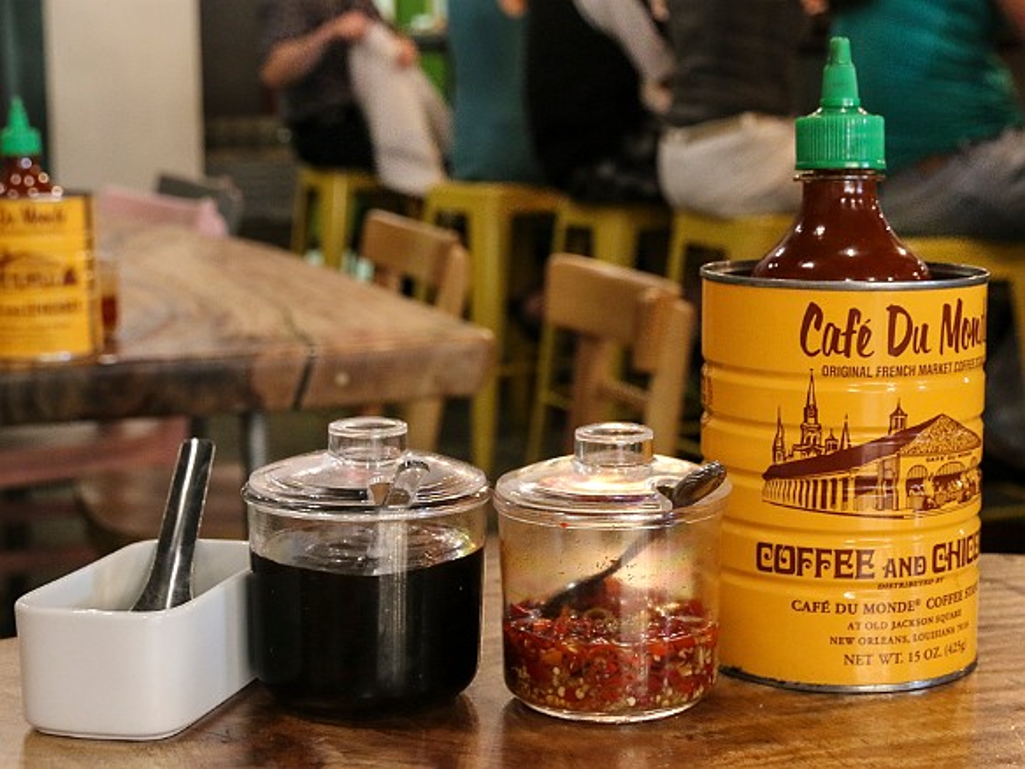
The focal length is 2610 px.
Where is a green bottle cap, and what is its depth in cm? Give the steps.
Position in the image: (839, 122)
Edge pixels: (838, 37), (841, 167)
Size in pixels = √((841 − 838)² + (167 − 37)²) = 130 px
Actual size ≈ 4.6 cm
Depth = focal length × actual size ÷ size in pixels = 2610 × 4.6 ÷ 130 = 92.4 cm
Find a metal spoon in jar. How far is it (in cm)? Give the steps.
Position in the image: (641, 543)
Edge pixels: (550, 617), (720, 464)
Size in pixels = √((720 − 550)² + (617 − 464)²) = 229 px
Actual size ≈ 8.0 cm
Depth = focal length × actual size ÷ size in pixels = 2610 × 8.0 ÷ 229 = 91.2 cm
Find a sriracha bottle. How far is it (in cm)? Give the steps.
Position in the image: (841, 192)
Edge pixels: (838, 37), (843, 280)
Size in pixels = √((843 − 838)² + (280 − 37)²) = 243 px
Actual size ≈ 8.6 cm
Depth = focal length × actual size ÷ size in pixels = 2610 × 8.6 ÷ 243 = 92.4 cm
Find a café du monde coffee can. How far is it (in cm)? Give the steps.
Position in the image: (846, 476)
Edge pixels: (839, 283), (857, 690)
Size in pixels = √((857 − 839)² + (690 − 283)²) = 407 px
Actual size ≈ 14.5 cm
Depth = focal length × actual size ÷ size in pixels = 2610 × 14.5 ÷ 407 = 93.0 cm
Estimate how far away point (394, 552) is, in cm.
90.9
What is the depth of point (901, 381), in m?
0.915
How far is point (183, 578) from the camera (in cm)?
96.3
